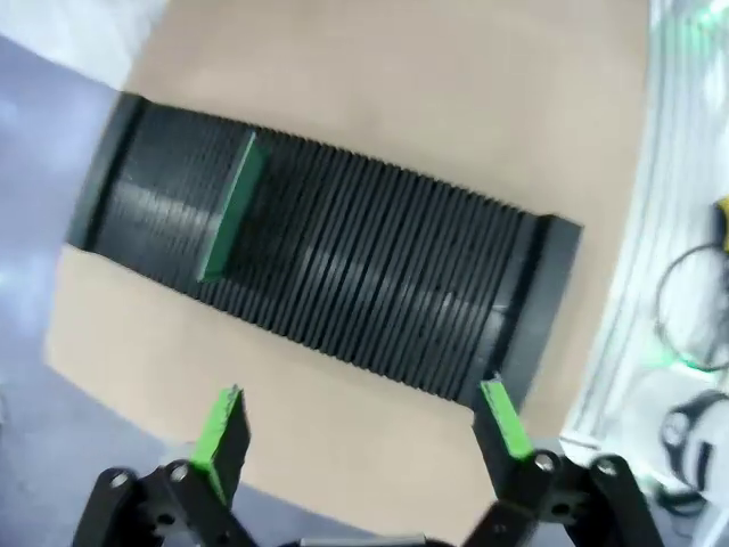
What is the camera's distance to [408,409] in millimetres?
352

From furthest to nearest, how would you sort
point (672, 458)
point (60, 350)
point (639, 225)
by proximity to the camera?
point (639, 225), point (60, 350), point (672, 458)

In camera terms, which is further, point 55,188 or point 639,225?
point 55,188

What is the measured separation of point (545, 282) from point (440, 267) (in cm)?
8.9

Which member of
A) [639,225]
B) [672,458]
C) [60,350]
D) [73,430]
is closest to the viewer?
[672,458]

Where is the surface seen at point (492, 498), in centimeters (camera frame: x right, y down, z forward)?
(12.6, 21.3, 35.0)

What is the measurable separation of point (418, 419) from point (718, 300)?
20.12 inches

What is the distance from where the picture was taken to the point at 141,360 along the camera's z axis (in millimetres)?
394

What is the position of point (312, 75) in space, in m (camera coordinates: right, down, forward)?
(-0.053, -0.211, 0.390)

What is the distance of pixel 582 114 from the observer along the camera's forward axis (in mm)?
358

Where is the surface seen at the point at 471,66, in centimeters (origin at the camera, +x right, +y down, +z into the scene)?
(11.0, -21.7, 37.3)

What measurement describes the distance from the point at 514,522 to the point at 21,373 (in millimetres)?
1803

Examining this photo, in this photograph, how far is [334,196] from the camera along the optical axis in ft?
1.184

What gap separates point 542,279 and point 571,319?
0.240 ft

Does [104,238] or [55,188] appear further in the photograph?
[55,188]

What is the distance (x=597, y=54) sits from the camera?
0.358 m

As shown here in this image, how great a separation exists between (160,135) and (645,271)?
0.635 metres

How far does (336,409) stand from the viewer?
36.2 centimetres

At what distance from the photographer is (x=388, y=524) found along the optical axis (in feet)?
1.197

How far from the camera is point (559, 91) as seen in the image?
362 mm

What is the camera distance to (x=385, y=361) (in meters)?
0.349

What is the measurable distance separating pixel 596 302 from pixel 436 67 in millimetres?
281
